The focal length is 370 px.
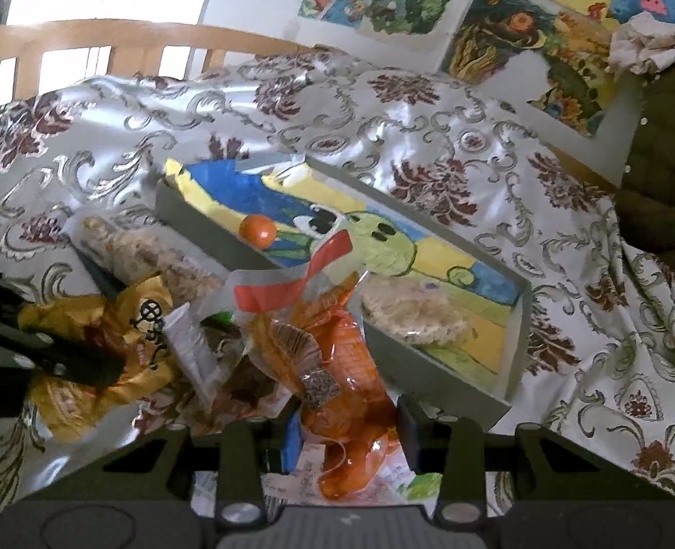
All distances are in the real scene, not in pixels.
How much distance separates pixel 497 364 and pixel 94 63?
749mm

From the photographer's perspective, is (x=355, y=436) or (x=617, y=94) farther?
(x=617, y=94)

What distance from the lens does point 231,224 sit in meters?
0.362

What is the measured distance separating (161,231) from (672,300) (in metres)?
0.695

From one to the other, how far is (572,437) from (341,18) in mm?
1359

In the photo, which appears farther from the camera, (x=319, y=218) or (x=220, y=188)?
(x=319, y=218)

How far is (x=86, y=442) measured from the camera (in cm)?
15.1

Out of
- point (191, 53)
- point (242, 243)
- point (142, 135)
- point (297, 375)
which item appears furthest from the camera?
point (191, 53)

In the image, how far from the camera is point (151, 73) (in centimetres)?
59.0

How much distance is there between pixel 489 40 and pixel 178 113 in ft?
3.287

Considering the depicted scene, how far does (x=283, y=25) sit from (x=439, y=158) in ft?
3.252

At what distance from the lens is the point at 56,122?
11.96 inches

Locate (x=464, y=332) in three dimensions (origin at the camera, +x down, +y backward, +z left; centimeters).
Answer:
(4.9, -31.1, -11.0)

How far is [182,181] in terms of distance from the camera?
33.8 cm

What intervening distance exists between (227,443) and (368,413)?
6.3 centimetres

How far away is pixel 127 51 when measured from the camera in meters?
0.510

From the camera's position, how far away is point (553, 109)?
95.7 centimetres

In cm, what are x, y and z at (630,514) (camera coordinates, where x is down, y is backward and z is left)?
(3.9, -3.9, -5.0)

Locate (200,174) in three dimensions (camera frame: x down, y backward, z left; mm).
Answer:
(-106, -365, 143)

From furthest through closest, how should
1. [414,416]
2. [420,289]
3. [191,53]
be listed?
[191,53], [420,289], [414,416]

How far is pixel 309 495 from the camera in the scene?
181 millimetres

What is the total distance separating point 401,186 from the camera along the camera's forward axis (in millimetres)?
607

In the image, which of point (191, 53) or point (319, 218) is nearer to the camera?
point (319, 218)
